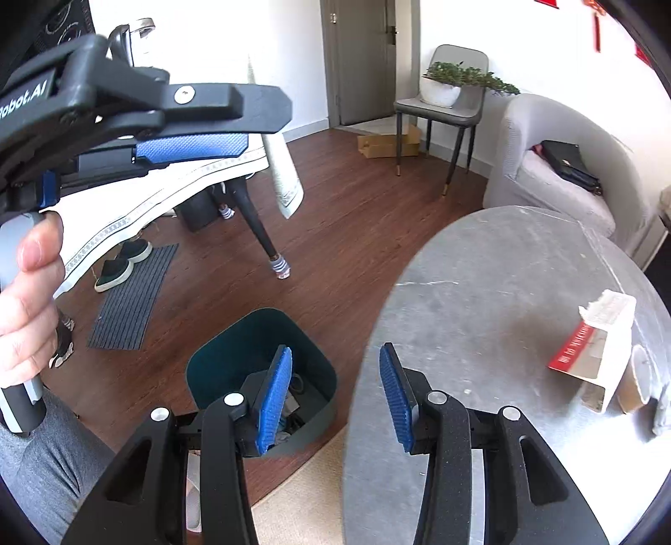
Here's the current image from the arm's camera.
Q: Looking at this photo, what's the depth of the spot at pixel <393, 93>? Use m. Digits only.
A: 2.139
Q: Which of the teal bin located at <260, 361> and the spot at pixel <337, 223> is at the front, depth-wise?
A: teal bin located at <260, 361>
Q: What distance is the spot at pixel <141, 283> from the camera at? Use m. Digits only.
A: 0.920
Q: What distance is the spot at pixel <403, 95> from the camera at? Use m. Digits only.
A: 2.217
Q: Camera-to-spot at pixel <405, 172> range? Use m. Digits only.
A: 1.379
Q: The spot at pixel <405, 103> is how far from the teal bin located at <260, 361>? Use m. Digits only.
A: 1.294
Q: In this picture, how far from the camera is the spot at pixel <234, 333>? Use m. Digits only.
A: 0.448
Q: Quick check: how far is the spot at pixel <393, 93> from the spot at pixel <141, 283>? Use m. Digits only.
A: 2.786
